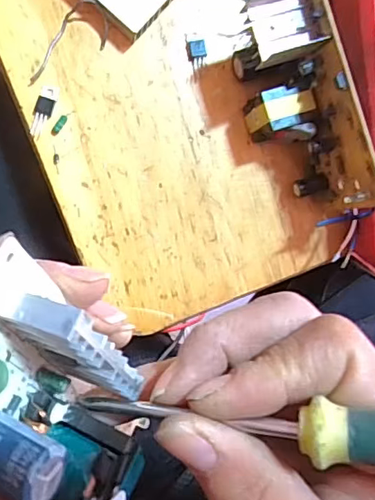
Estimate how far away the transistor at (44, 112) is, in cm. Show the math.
Edges: (54, 87), (35, 140)
True size ≈ 3.2 cm
Size in the image = √((54 − 35)² + (140 − 87)²) = 56 px
Focal length ≈ 520 px
Depth = focal length × true size ÷ size in the image = 520 × 3.2 ÷ 56 = 29.7 cm
